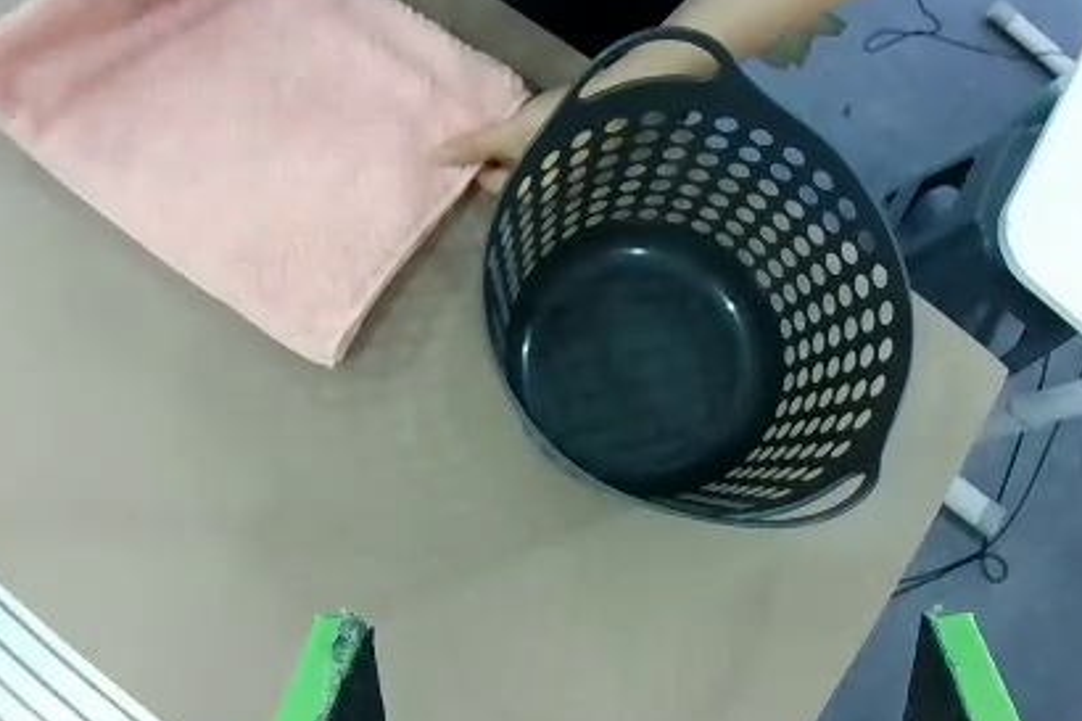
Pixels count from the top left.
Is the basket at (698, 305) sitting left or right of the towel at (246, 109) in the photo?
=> right
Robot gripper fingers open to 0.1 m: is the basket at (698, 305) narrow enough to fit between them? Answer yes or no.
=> No.
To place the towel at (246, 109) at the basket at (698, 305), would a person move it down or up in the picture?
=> down
